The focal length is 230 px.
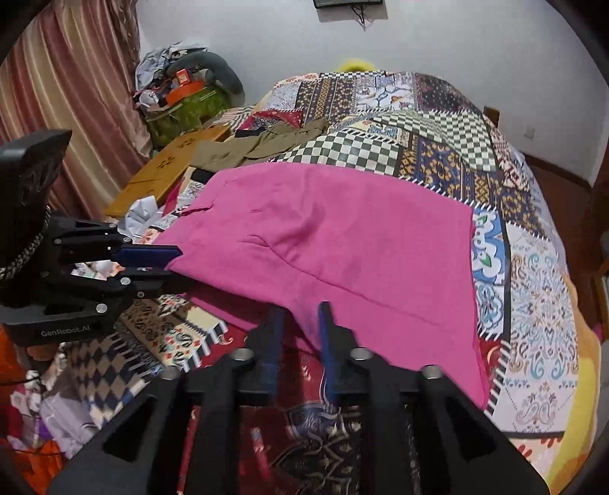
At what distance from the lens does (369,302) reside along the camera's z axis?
0.159 m

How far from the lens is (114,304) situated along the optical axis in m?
0.104

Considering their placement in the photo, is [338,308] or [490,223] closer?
[338,308]

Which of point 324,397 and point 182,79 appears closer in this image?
point 324,397

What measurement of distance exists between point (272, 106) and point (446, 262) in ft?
2.385

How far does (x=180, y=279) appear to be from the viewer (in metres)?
0.158

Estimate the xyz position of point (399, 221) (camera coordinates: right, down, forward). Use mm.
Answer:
(102, -31, 220)

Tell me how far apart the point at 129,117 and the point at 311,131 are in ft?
5.974

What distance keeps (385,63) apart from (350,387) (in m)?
1.634

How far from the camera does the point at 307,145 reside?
361 millimetres

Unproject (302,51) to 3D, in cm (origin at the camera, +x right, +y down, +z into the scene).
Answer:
(3.1, -132.0, 112.7)

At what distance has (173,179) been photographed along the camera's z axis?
2.066ft

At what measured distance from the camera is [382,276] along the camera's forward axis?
0.579ft

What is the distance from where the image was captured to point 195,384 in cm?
6.8

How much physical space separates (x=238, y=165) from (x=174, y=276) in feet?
1.335

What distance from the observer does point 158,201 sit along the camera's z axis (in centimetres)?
58.4

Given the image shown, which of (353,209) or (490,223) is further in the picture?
(490,223)
